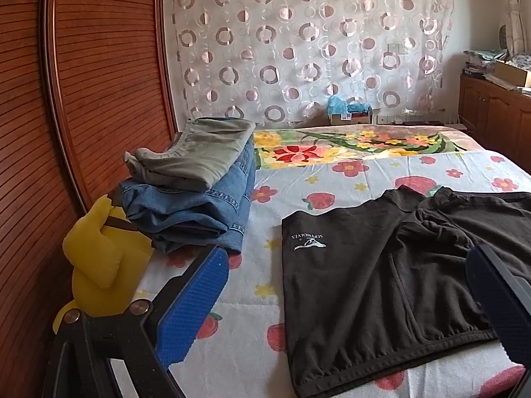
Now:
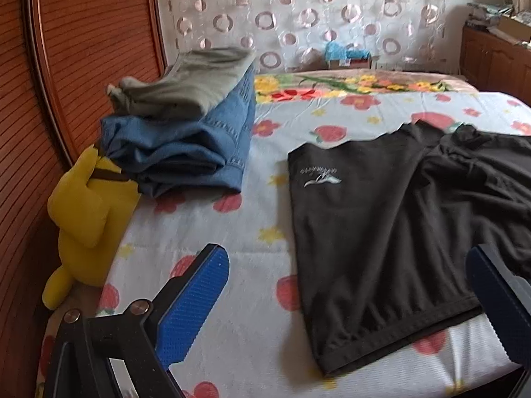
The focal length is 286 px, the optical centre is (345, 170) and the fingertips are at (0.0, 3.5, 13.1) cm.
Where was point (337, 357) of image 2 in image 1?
[310, 387]
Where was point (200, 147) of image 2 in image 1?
[206, 216]
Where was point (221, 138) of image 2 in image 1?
[223, 208]
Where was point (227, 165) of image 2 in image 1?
[229, 231]
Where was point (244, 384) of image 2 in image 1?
out of view
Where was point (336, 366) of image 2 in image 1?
[309, 394]
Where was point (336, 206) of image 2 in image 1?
[320, 268]
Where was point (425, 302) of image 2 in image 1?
[387, 349]
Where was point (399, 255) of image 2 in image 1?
[369, 310]
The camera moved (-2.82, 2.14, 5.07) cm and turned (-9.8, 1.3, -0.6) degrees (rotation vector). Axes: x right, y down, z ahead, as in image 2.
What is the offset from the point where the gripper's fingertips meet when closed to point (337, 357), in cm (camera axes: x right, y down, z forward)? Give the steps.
Same point in image 1: (310, 387)
Lens distortion: too large to triangulate
Depth ≈ 15.3 cm
Right of the camera ≈ -0.6 cm
Down from the camera ≈ 11.8 cm
Offset = (right, down, depth) − fingertips = (-0.6, 11.8, 15.3) − (0.0, 3.5, 13.1) = (-0.6, 8.3, 2.2) cm
Is that point where the fingertips would close? no
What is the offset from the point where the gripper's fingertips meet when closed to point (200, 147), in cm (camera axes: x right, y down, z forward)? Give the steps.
Same point in image 1: (206, 216)
Lens distortion: too large to triangulate
Depth ≈ 24.8 cm
Right of the camera ≈ -13.9 cm
Down from the camera ≈ -2.2 cm
Offset = (right, down, depth) − fingertips = (-13.9, -2.2, 24.8) − (0.0, 3.5, 13.1) = (-13.9, -5.7, 11.7) cm
Is that point where the fingertips would close? no
